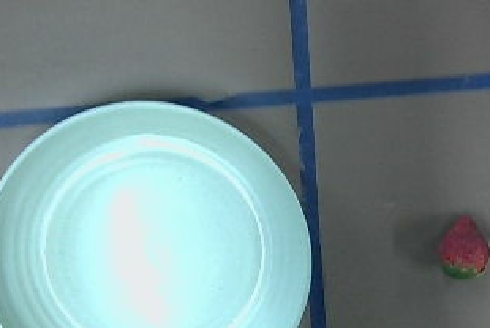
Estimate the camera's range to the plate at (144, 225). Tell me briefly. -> The camera sees the plate at (144, 225) at a depth of 18.0 in.
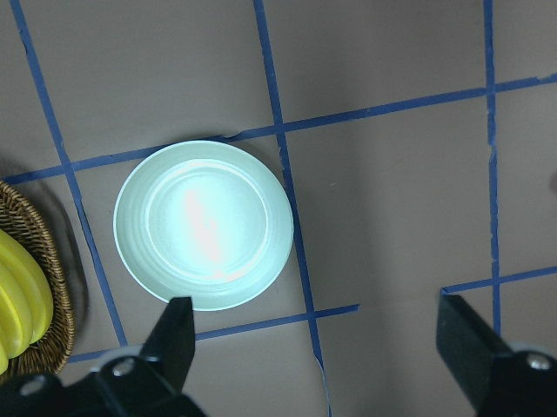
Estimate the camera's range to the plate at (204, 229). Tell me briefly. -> The camera sees the plate at (204, 229) at a depth of 18.5 in.
